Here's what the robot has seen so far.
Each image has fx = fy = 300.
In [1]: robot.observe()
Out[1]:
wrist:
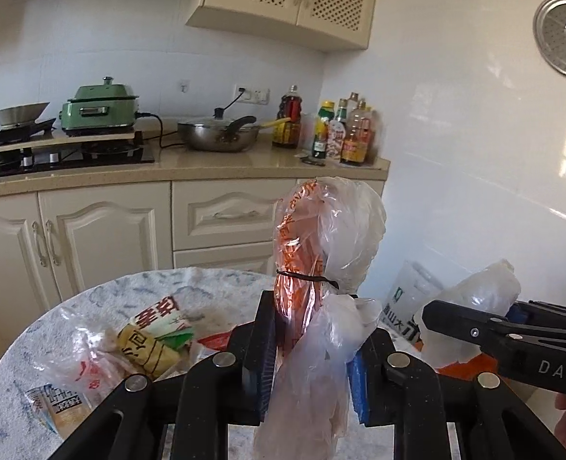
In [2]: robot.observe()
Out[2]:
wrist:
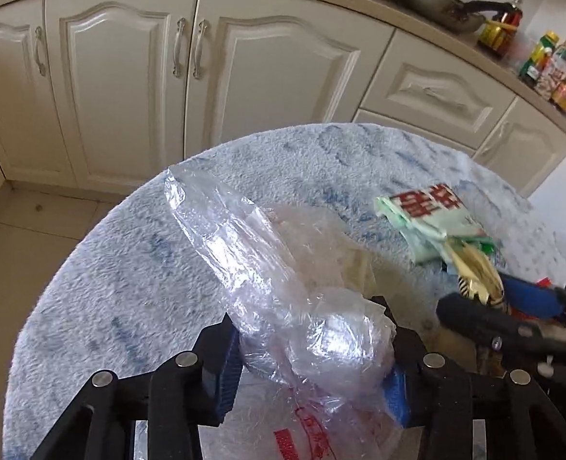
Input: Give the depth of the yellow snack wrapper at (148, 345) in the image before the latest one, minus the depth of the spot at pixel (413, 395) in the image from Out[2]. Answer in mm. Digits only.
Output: 223
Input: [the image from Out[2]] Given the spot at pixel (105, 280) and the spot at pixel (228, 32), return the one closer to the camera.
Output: spot at pixel (105, 280)
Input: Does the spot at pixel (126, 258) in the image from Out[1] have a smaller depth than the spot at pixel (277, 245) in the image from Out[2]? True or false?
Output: false
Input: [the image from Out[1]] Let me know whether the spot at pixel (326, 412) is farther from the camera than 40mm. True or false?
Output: true
